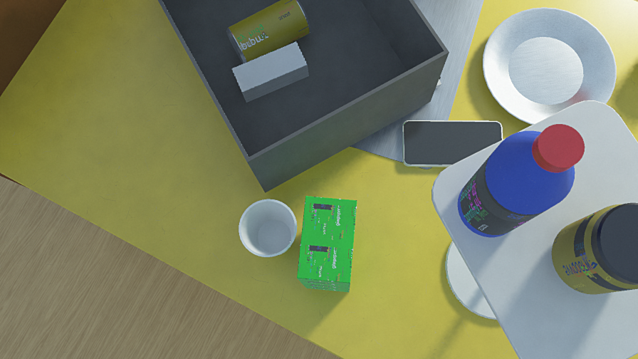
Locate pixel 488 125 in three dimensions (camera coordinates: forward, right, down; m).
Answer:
(0.891, 0.263, -0.084)

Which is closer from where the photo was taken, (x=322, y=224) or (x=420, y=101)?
(x=322, y=224)

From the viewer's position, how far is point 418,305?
838 mm

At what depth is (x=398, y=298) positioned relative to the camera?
0.841 meters

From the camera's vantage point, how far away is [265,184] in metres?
0.852

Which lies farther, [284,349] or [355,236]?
[284,349]

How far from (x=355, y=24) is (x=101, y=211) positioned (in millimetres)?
508

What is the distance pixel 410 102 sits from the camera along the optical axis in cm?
85.9

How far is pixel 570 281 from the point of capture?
521mm

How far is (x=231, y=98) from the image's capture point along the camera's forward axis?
927mm

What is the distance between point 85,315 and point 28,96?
727 millimetres

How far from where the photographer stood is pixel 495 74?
909 millimetres

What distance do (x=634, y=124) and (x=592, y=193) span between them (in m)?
0.412

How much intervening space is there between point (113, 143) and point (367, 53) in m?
0.436

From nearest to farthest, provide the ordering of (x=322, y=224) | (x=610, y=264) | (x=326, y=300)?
(x=610, y=264), (x=322, y=224), (x=326, y=300)

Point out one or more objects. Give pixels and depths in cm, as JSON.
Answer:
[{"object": "block", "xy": [271, 72], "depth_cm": 88.9}, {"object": "phone", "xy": [446, 141], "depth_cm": 88.8}, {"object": "can", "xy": [269, 30], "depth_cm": 88.6}, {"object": "plate", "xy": [547, 63], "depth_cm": 91.9}]

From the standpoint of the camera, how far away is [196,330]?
1453 millimetres

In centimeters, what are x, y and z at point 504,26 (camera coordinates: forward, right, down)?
(92.4, 29.9, -24.6)
